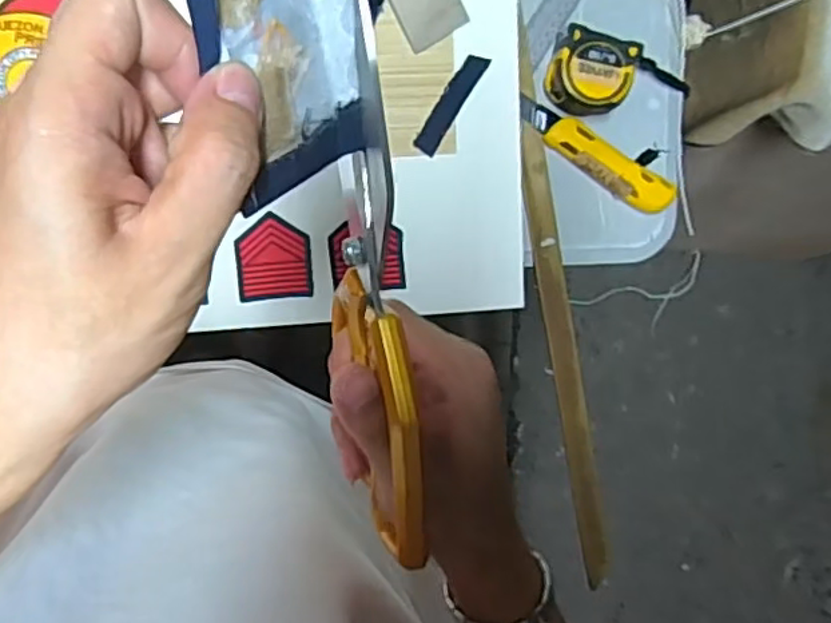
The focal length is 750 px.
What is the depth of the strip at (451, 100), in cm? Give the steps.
Edges: (480, 56), (420, 153)
Real size parallel to the image plane ~ 9.8 cm
Size in pixels = sqrt((480 - 420)**2 + (153 - 56)**2) = 114 px
Depth = focal length * real size / size in pixels = 750 * 9.8 / 114 = 64.5 cm
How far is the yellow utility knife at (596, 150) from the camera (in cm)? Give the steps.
Edges: (520, 110), (673, 205)
Real size parallel to the image plane ~ 15.8 cm
Size in pixels = sqrt((673 - 520)**2 + (205 - 110)**2) = 180 px
Depth = focal length * real size / size in pixels = 750 * 15.8 / 180 = 65.8 cm
